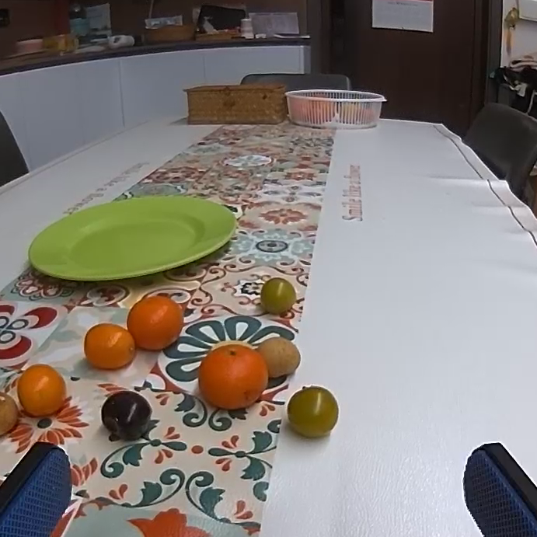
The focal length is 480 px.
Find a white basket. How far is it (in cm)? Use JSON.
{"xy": [323, 109], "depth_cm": 111.0}
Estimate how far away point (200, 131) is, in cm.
110.7
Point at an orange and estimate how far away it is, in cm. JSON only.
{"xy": [232, 376], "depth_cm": 26.5}
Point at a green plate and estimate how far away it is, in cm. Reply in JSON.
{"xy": [120, 239], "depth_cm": 50.0}
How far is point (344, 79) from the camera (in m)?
1.41
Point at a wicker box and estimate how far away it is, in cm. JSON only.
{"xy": [237, 102], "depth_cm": 116.2}
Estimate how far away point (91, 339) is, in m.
0.30
